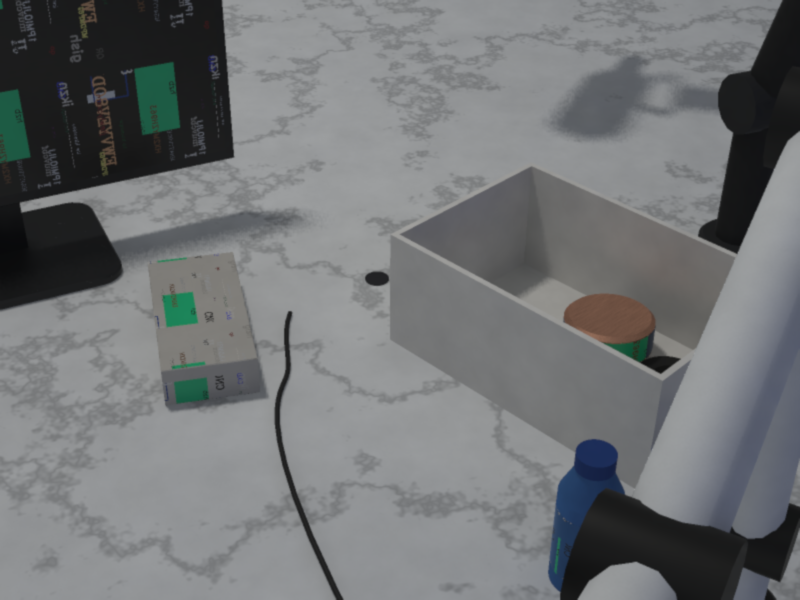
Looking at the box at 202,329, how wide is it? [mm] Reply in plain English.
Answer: Around 84mm across.
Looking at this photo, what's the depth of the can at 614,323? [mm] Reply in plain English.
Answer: Approximately 1113mm.
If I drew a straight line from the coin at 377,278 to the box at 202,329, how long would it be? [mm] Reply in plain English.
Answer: I get 218mm.
